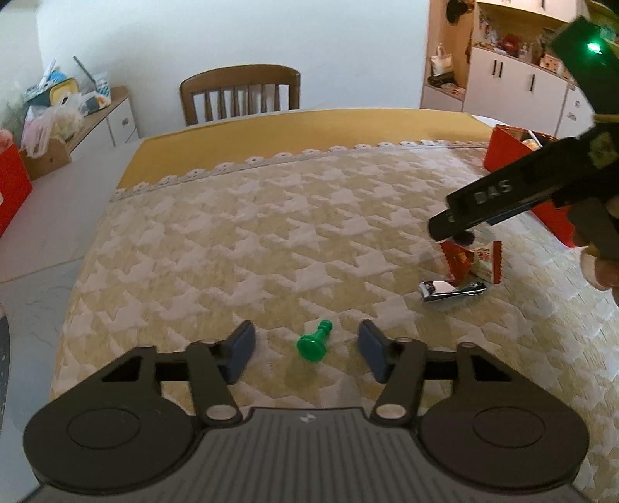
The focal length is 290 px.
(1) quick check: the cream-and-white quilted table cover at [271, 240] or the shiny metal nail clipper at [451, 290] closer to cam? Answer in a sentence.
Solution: Of the two, the cream-and-white quilted table cover at [271, 240] and the shiny metal nail clipper at [451, 290], the one nearest the camera is the shiny metal nail clipper.
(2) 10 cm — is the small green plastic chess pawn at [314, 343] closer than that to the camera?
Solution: no
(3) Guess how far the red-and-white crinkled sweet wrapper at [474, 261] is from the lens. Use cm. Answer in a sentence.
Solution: Seen from the camera, the red-and-white crinkled sweet wrapper at [474, 261] lies at a depth of 18.3 cm.
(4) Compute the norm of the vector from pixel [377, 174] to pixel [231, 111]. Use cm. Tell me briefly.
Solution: The Euclidean distance from pixel [377, 174] to pixel [231, 111] measures 91.5 cm.
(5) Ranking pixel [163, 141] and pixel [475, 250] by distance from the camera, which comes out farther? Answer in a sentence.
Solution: Of pixel [163, 141] and pixel [475, 250], the more distant from the viewpoint is pixel [163, 141].
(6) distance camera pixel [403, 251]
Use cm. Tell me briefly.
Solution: Pixel [403, 251] has a depth from the camera of 21.8 cm.
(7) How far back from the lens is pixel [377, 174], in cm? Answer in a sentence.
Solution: By my estimate, pixel [377, 174] is 30.3 cm from the camera.
